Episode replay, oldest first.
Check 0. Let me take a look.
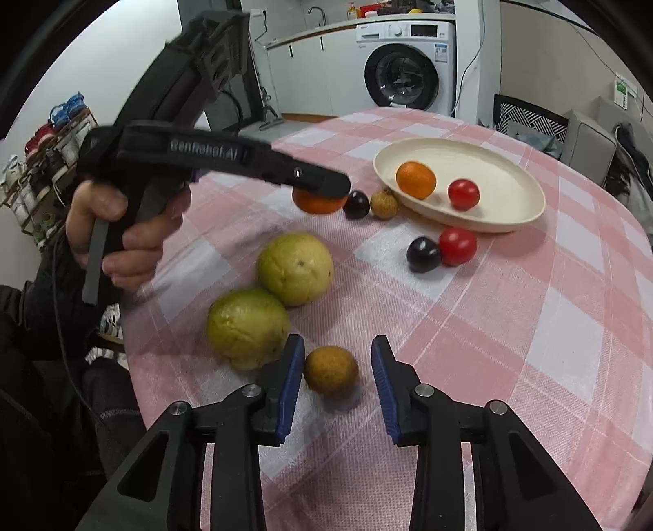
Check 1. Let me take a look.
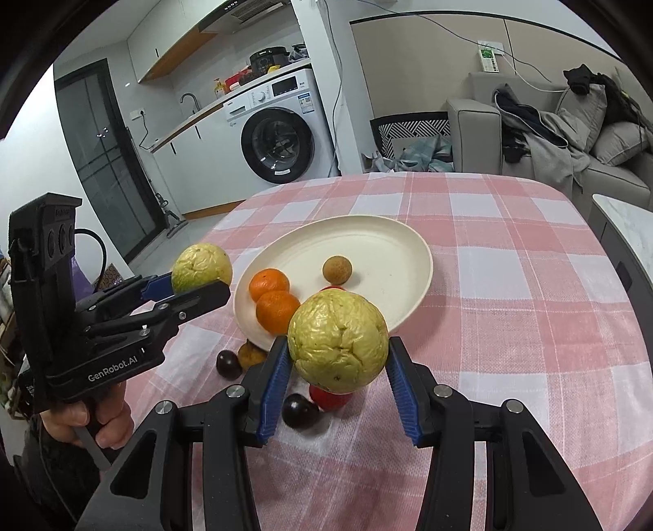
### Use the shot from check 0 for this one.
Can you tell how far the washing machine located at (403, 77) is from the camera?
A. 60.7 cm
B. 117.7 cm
B. 117.7 cm

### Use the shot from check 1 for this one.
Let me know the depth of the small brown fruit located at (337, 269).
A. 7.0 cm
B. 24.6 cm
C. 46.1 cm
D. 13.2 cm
B. 24.6 cm

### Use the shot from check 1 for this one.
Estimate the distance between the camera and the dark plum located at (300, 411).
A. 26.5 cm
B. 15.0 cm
B. 15.0 cm

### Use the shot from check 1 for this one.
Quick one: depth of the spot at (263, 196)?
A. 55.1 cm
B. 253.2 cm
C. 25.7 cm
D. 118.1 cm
A. 55.1 cm

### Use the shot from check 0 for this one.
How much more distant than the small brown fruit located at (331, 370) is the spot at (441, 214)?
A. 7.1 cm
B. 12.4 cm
A. 7.1 cm

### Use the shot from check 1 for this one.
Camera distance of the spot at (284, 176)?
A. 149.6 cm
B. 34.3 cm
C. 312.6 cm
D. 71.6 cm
A. 149.6 cm

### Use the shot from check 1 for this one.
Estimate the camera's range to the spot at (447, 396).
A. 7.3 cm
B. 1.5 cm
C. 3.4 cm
A. 7.3 cm

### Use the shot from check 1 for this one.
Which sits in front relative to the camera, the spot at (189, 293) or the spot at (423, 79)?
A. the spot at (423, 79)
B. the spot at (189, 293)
B. the spot at (189, 293)

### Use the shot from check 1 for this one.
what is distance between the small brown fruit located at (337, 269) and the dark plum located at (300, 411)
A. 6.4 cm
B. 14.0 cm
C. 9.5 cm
B. 14.0 cm

